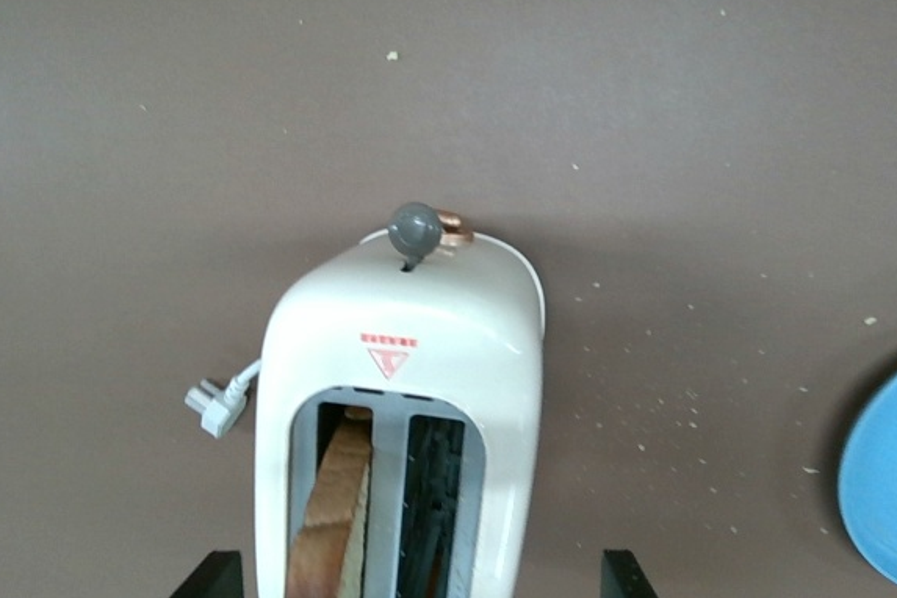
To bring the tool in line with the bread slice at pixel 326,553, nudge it left.
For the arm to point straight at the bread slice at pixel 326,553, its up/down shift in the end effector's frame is 2.4 cm down.
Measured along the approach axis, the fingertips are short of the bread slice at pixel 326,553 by 5.8 cm.
